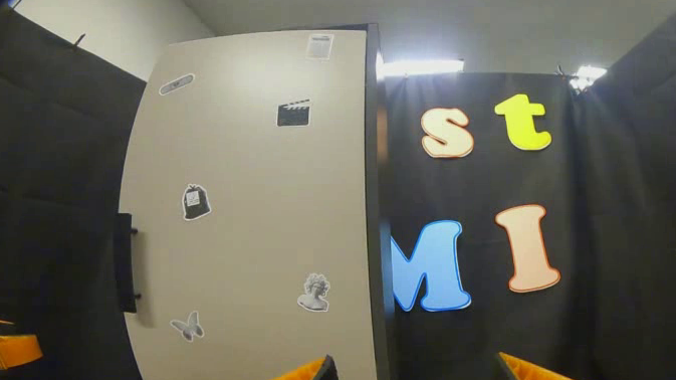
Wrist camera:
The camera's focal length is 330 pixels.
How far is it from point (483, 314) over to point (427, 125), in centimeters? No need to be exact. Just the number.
75
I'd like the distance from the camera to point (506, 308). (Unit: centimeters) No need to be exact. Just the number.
74
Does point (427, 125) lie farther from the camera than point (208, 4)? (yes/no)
No
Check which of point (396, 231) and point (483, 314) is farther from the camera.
point (396, 231)
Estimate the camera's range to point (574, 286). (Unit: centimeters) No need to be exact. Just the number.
69
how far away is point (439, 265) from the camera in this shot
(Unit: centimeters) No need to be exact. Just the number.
86
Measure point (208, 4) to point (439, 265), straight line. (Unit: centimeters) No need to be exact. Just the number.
245
